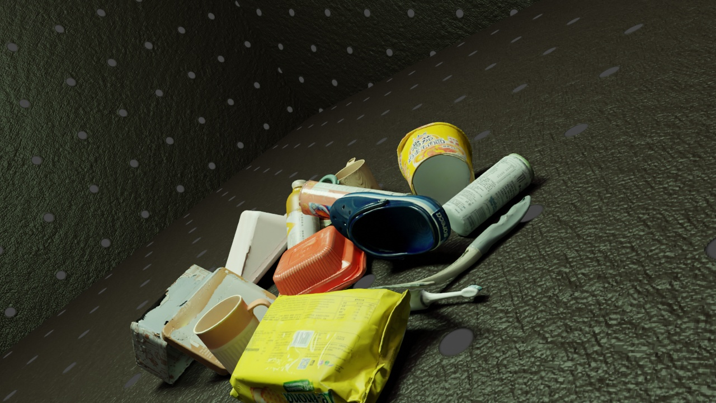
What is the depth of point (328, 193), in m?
0.912
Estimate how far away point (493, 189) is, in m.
0.758
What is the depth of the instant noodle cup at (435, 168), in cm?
91.3
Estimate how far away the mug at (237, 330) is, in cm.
77.9
